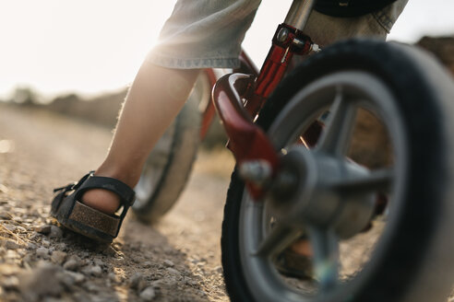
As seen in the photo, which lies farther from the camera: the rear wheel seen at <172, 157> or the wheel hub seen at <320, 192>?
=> The rear wheel.
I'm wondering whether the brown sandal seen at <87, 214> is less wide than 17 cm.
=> Yes.
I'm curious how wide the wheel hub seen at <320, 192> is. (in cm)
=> 6 cm.
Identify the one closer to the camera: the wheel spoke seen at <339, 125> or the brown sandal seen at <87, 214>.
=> The wheel spoke.
